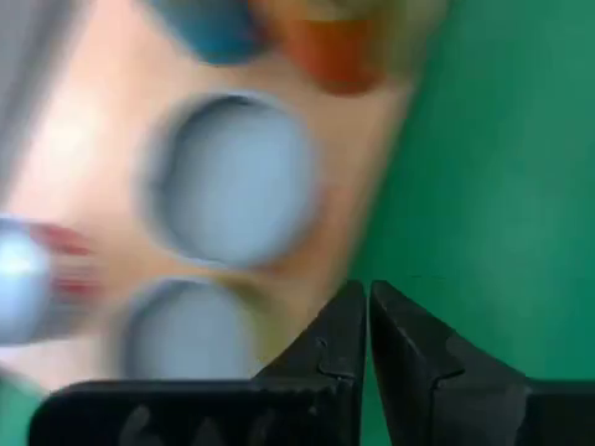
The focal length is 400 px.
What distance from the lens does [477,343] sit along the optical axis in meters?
0.205

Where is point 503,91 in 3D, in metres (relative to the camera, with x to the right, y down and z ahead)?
(0.117, -0.075, 0.219)

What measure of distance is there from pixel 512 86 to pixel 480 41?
33 mm

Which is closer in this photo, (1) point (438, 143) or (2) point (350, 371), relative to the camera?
(2) point (350, 371)

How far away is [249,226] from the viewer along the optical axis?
143 millimetres

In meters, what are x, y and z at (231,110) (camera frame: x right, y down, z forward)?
(-0.024, -0.040, 0.148)

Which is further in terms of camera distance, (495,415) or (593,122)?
(593,122)

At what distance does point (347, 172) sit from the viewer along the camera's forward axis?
194 mm

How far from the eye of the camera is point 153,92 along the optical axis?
23.0cm

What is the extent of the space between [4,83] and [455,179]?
278 millimetres

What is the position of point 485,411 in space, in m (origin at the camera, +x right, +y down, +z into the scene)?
(0.020, 0.021, 0.042)

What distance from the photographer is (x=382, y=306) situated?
0.281ft

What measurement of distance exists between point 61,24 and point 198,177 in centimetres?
18.0

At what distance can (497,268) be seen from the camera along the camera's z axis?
20.7 centimetres

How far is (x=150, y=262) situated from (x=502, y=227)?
0.190 meters

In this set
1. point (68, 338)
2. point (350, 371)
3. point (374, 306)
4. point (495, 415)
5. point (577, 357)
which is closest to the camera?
point (495, 415)

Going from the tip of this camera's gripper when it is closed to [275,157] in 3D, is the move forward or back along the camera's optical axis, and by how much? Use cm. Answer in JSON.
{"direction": "forward", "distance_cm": 3.5}

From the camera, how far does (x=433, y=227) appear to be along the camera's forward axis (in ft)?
0.723

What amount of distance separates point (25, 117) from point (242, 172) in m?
0.183

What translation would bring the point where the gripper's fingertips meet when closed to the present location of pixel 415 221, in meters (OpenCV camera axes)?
(0.048, -0.021, 0.116)

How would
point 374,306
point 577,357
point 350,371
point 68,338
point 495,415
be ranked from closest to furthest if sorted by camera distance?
point 495,415 < point 350,371 < point 374,306 < point 577,357 < point 68,338

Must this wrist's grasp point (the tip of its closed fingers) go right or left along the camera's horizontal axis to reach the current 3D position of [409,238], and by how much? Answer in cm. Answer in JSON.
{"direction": "right", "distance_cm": 4.4}

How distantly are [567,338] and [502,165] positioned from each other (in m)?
0.097

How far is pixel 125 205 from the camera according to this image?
0.228m

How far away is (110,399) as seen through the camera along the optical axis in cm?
3.6

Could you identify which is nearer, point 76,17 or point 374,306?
point 374,306

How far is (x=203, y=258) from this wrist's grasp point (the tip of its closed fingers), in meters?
0.064
